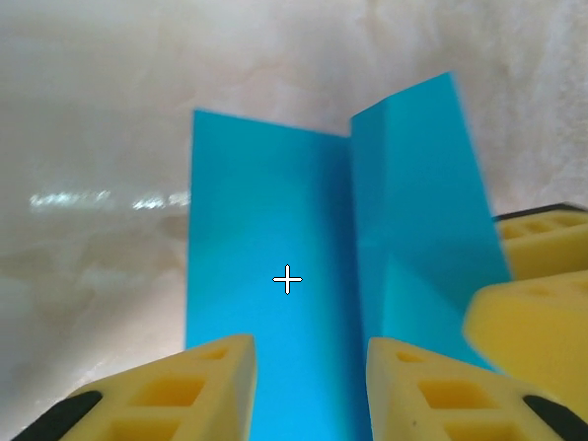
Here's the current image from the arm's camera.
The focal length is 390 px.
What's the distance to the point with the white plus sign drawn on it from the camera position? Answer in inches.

5.5 inches

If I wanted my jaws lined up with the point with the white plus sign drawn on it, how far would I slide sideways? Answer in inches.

0.4 inches to the left

